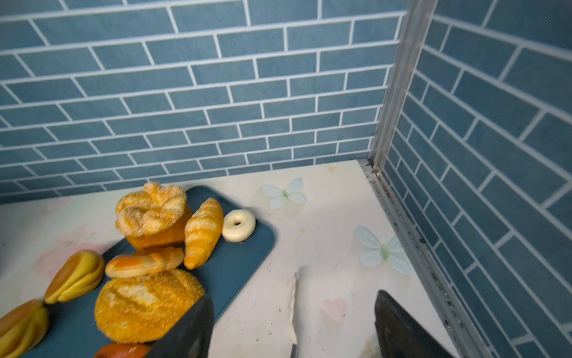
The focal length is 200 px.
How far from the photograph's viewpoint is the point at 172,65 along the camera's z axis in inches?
15.15

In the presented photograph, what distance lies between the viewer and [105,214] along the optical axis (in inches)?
19.26

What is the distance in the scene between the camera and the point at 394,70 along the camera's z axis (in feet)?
1.40

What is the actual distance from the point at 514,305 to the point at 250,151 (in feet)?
1.78

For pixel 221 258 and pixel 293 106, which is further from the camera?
pixel 293 106

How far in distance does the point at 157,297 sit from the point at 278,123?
389mm

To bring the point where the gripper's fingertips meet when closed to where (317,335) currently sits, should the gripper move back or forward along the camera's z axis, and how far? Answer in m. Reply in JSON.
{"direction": "forward", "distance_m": 0.209}

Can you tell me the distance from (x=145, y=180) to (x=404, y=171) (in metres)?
0.69

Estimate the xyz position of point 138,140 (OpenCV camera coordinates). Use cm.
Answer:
(-36.4, -10.6, 48.1)

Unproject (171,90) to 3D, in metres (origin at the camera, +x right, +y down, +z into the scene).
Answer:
(-0.246, -0.187, 0.413)

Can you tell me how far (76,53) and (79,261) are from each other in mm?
340

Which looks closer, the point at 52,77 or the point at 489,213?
the point at 489,213

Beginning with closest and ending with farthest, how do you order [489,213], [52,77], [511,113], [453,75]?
1. [511,113]
2. [489,213]
3. [453,75]
4. [52,77]

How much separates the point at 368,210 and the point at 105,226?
60.4 cm

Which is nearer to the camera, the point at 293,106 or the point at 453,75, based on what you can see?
the point at 453,75

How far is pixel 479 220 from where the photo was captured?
312mm

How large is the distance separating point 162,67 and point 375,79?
1.433ft

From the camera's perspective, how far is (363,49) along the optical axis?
0.40 metres

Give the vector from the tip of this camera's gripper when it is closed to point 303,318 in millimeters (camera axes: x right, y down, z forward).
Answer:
(21, 142, 225)

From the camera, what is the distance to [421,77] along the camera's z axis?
1.288 feet

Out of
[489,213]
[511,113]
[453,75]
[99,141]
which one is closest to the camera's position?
[511,113]

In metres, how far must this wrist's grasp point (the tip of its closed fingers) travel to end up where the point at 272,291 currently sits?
0.28

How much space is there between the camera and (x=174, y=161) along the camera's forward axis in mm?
528

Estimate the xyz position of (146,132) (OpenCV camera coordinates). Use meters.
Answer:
(-0.337, -0.120, 0.469)

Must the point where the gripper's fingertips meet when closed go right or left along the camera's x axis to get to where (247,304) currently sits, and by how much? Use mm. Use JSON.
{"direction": "left", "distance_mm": 72}

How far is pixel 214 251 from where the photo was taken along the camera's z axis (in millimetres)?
394

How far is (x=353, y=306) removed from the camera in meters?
0.33
